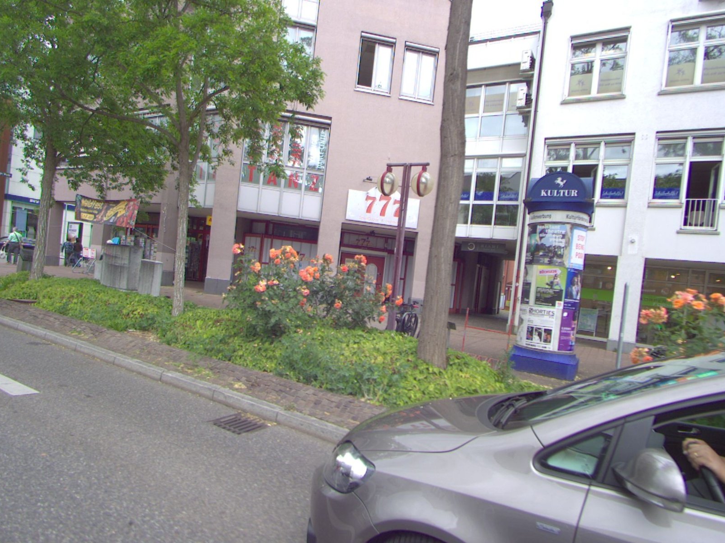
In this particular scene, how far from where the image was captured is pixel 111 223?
9.97m

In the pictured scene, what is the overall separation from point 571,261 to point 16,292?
11865 mm

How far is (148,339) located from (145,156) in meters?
6.43

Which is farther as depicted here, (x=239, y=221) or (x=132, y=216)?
(x=239, y=221)

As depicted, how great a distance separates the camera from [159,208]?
20.2 metres

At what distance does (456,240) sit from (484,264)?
67.2 feet

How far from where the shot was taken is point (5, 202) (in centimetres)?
4025

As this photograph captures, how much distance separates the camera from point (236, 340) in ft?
21.8

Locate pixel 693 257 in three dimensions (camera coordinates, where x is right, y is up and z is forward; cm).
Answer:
(999, 39, 1368)

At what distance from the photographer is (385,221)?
18380 mm

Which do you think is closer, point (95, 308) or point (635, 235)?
point (95, 308)

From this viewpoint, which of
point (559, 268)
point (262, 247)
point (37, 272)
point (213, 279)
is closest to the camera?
point (559, 268)

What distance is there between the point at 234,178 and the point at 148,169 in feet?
10.8

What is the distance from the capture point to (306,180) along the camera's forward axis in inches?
708

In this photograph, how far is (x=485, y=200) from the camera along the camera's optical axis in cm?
1803

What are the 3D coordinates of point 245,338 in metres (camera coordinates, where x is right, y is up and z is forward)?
(-1.75, -0.96, 6.60)

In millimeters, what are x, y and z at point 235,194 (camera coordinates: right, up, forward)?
(-4909, 2861, 17323)

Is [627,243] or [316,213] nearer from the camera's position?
[627,243]

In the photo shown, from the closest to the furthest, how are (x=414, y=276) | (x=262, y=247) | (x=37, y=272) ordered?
(x=37, y=272) → (x=414, y=276) → (x=262, y=247)

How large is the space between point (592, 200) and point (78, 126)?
11.0m

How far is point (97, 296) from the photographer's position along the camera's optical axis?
29.9 feet

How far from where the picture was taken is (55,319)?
786 centimetres

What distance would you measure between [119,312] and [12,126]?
29.2ft
